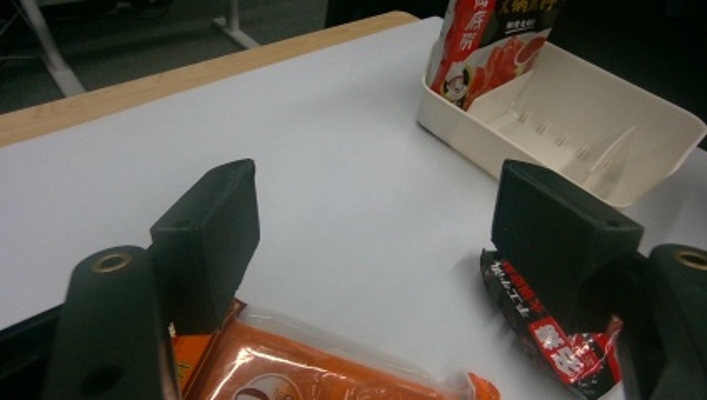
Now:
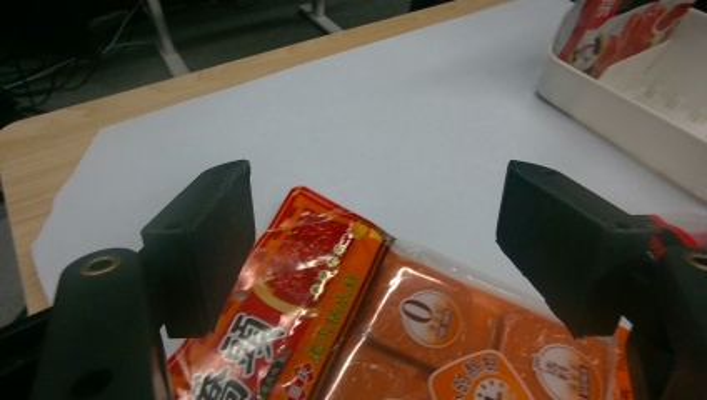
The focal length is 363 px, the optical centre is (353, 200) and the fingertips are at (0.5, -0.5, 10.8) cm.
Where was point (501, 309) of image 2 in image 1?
[355, 384]
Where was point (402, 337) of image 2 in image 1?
out of view
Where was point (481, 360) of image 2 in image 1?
out of view
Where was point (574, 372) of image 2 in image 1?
out of view
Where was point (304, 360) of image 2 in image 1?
out of view
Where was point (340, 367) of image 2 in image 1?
out of view
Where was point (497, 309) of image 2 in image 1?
[351, 385]
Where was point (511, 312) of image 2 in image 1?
[364, 387]
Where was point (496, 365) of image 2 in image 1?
out of view
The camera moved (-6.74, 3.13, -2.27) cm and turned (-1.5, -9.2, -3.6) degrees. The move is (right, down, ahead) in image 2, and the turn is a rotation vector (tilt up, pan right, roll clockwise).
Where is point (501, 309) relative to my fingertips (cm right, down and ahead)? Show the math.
Same point in image 1: (355, 384)
Lens distortion: small
Corrected for the turn = (355, 384) rotated by (1.5, 9.2, 3.6) degrees = (402, 376)
Parallax in x = 402 - 501 = -99 px
Pixels from centre = 402 - 353 = 49 px
Depth = (focal length * move right - pixels from centre * move ahead) / parallax = (363 * (-6.74) - 49 * (-2.27)) / (-99) = (-2446.62 - (-111.23)) / (-99) = -2335.39 / (-99) = 23.6 cm
Right of the camera = (x - centre x) * depth / focal length = (501 - 353) * 23.6 / 363 = 9.6 cm
Down from the camera = (y - centre y) * depth / focal length = (309 - 200) * 23.6 / 363 = 7.1 cm
From the fingertips = (right, down, depth) - fingertips = (9.6, 7.1, 23.6) - (0.5, -0.5, 10.8) = (9.1, 7.6, 12.8) cm
Between the fingers? no
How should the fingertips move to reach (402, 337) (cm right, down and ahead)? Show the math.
Same point in image 1: out of view, so can't triangulate
Depth ~ 21.0 cm
Right of the camera = (x - centre x) * depth / focal length = (402 - 353) * 21.0 / 363 = 2.8 cm
Down from the camera = (y - centre y) * depth / focal length = (337 - 200) * 21.0 / 363 = 7.9 cm
From the fingertips = (right, down, depth) - fingertips = (2.8, 7.9, 21.0) - (0.5, -0.5, 10.8) = (2.3, 8.4, 10.2) cm
Between the fingers? no
